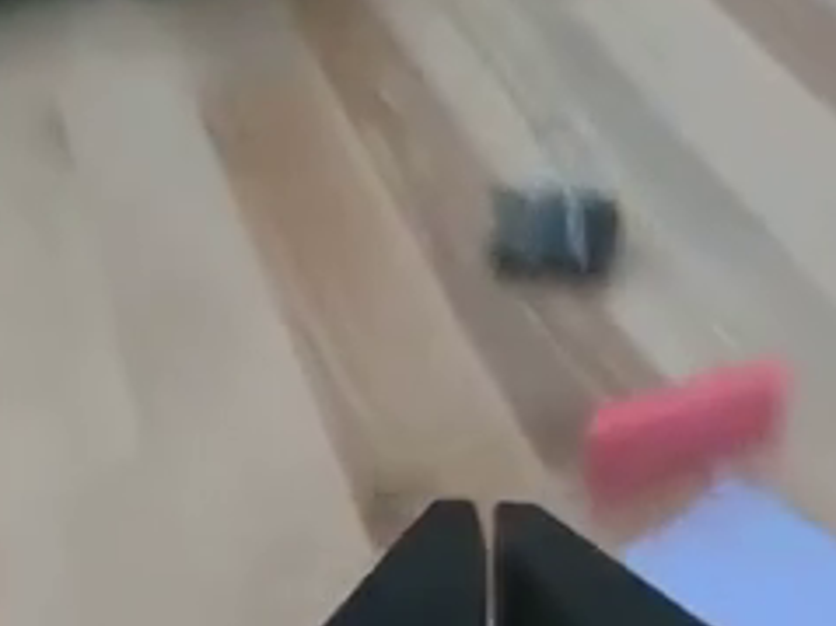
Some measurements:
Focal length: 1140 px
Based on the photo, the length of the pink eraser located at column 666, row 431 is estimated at 1.9 in.
